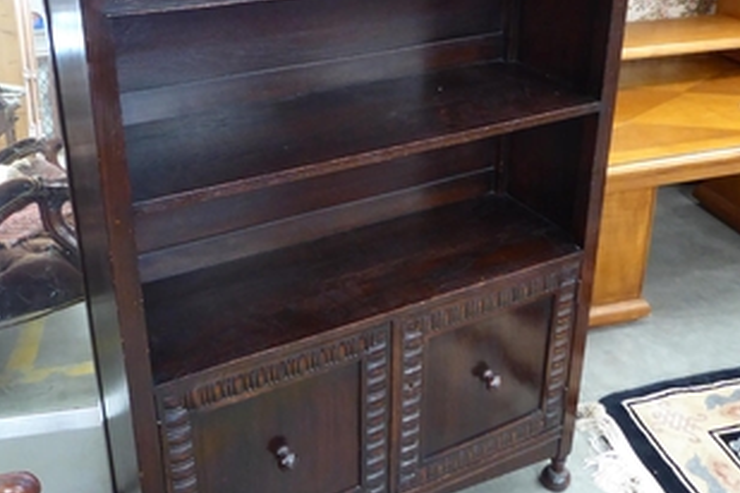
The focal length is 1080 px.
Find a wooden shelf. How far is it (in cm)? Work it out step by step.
Location: (338, 130)
Edges: (132, 168), (597, 101)
Size in pixels = √((597 - 132)² + (168 - 101)²) = 470 px
Physical size ≈ 73.9 cm
Depth = focal length · physical size / size in pixels = 1080 · 73.9 / 470 = 169.8 cm
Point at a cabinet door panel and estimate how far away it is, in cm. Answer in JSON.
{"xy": [274, 453], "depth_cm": 173.7}
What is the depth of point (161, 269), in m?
1.789
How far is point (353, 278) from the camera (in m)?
1.824
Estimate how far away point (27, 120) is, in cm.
192.8
